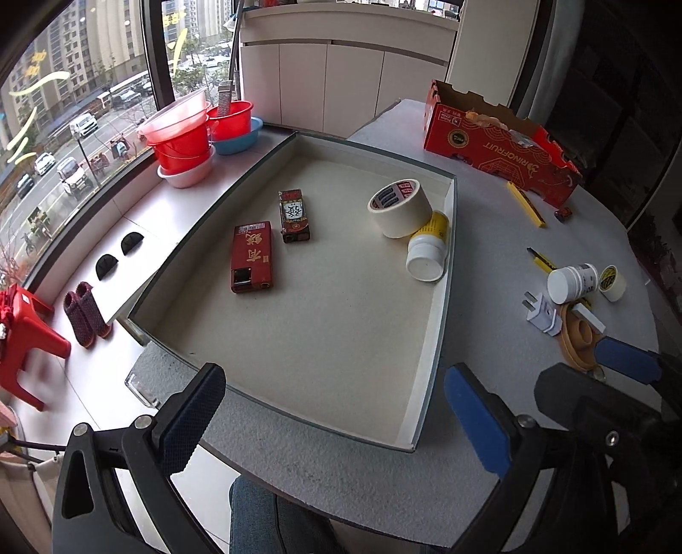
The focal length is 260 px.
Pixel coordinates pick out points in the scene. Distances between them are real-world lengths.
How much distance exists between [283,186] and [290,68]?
4.285 ft

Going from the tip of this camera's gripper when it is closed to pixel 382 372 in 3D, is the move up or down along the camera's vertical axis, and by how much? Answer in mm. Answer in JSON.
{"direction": "down", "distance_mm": 23}

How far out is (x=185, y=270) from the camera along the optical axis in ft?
0.638

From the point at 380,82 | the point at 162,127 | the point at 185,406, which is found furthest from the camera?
the point at 380,82

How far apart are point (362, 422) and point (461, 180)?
34.2 cm

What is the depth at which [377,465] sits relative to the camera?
0.472 feet

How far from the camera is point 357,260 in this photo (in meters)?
0.224

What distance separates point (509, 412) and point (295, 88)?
1570 mm

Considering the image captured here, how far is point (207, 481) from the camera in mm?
510

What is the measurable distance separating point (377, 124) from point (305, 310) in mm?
389

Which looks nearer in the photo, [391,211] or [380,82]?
[391,211]

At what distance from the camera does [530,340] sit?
19.9cm

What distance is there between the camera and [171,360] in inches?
6.59

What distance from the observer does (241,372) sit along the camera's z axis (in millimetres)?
169

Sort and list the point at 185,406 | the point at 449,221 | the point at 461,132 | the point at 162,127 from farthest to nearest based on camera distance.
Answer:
the point at 162,127
the point at 461,132
the point at 449,221
the point at 185,406

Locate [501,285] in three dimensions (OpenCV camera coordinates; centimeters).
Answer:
(17.1, -0.6, 23.0)

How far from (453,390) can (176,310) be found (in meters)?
0.202

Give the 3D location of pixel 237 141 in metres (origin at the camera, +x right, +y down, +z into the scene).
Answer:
(-0.538, -0.827, 1.204)

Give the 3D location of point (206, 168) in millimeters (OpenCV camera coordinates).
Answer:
(-650, -625, 1113)

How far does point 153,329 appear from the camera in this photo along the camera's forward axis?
171 mm

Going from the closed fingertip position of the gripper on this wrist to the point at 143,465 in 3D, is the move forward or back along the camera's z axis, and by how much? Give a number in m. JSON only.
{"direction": "back", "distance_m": 0.086}

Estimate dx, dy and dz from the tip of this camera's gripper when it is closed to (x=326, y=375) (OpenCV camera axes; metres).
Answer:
(-0.006, 0.023, 0.043)

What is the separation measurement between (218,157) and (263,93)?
483mm

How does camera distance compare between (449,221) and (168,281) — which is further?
(449,221)

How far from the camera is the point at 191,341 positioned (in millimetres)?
175

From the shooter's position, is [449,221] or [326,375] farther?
[449,221]

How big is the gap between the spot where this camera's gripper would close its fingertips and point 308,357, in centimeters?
5.2
